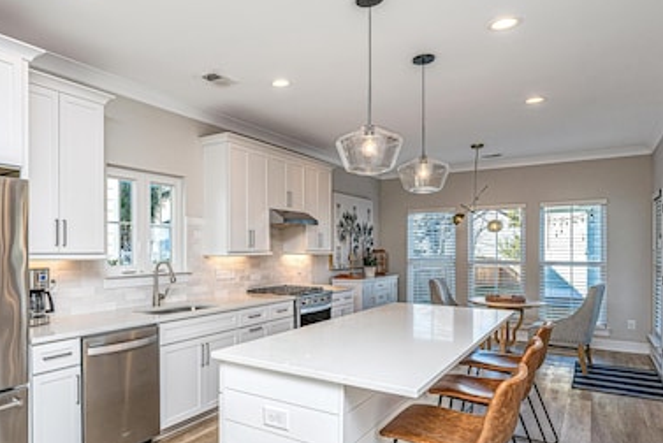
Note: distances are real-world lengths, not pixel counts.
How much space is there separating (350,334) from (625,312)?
5848mm

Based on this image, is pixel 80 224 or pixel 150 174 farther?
pixel 150 174

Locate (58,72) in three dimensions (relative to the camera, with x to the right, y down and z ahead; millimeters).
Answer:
(-1907, -1039, 3254)

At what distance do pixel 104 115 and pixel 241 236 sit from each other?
1689 mm

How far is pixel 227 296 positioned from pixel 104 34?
2670 mm

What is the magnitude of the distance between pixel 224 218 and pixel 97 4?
2227 millimetres

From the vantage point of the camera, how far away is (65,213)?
2.98 metres

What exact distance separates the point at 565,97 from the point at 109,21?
387 cm

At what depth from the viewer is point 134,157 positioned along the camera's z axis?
386cm

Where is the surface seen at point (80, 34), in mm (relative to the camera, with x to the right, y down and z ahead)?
(-1550, -1147, 2904)

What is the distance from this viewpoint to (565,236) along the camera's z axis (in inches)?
301

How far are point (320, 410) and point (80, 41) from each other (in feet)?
8.79

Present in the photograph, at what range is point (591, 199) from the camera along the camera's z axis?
752 centimetres

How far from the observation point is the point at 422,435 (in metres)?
2.07

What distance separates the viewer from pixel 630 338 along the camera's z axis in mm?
7249

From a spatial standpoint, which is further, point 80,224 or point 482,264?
point 482,264

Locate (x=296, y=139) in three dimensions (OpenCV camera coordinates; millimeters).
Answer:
(-470, -968, 6075)

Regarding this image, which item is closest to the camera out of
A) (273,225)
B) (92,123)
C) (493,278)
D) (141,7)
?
(141,7)

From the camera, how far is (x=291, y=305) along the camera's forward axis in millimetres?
4762

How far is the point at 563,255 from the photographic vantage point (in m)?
7.61

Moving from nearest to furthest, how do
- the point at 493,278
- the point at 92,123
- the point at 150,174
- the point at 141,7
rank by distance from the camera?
the point at 141,7, the point at 92,123, the point at 150,174, the point at 493,278

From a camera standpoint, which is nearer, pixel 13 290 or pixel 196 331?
pixel 13 290

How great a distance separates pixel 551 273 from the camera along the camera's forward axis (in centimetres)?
764
